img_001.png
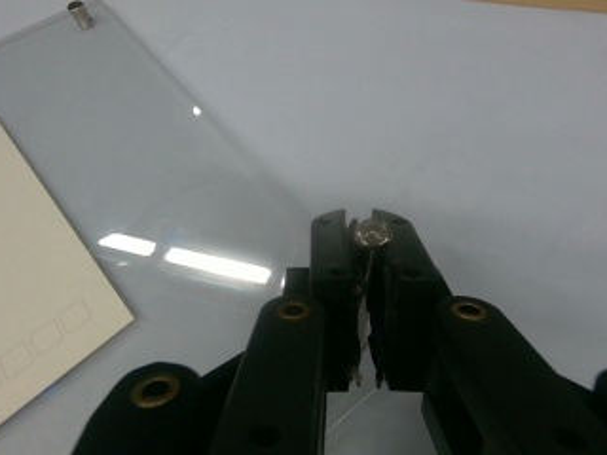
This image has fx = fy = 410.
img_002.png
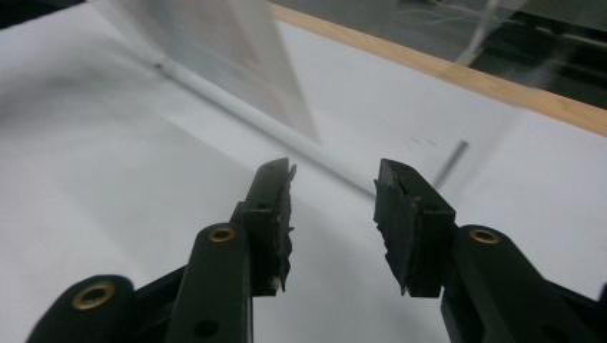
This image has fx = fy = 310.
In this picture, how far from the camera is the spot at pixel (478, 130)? 29.2 centimeters
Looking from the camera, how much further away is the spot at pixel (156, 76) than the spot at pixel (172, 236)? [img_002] 13.0 centimeters
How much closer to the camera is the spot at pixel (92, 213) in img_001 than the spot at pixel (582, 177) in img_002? 8.7 centimeters
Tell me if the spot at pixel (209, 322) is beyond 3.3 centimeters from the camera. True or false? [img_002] true
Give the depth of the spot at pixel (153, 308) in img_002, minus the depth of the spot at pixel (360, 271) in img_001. -2.4 centimeters
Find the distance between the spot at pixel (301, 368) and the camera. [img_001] 6.0 centimeters
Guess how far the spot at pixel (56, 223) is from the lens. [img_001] 16.6 centimeters
